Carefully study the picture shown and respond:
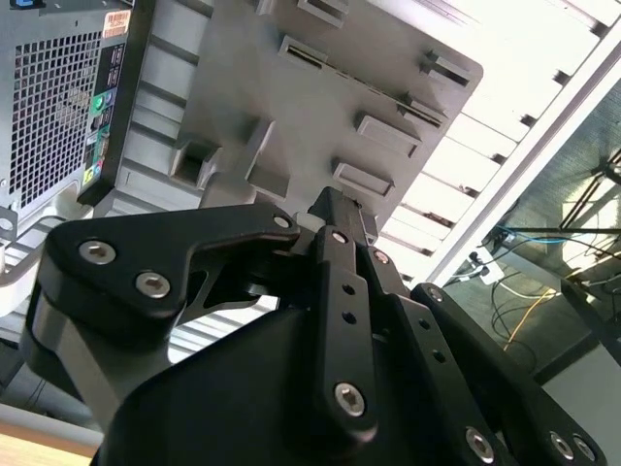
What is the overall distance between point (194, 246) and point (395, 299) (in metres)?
0.055

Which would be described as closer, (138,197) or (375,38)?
(375,38)

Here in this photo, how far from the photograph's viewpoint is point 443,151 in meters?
0.355

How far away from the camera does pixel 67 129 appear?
0.882 ft

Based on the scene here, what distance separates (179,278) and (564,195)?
4.800 feet

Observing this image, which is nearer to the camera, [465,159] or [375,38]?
[375,38]

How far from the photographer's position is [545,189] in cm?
124.2

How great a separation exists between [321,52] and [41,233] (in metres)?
0.359

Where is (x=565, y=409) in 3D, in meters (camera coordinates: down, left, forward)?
(0.743, -1.063, 1.577)

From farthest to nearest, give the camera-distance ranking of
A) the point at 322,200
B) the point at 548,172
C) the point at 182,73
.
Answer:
the point at 548,172
the point at 182,73
the point at 322,200

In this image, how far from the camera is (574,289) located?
52.89 inches

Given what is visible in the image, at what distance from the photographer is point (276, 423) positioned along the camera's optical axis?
0.064 m

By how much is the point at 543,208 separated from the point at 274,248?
141.3cm

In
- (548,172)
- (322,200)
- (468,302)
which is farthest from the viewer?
(468,302)

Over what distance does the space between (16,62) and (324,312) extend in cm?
21.6

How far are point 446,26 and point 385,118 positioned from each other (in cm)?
8.3

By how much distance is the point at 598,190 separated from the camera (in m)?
1.230

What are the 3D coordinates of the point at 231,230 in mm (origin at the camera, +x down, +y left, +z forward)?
(0, 21, 102)

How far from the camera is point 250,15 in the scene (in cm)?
29.6

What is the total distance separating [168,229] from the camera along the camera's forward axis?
91 mm

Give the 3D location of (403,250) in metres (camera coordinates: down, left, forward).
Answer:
(0.023, -0.102, 0.416)

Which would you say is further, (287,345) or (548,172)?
(548,172)

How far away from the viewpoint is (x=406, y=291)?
119 mm
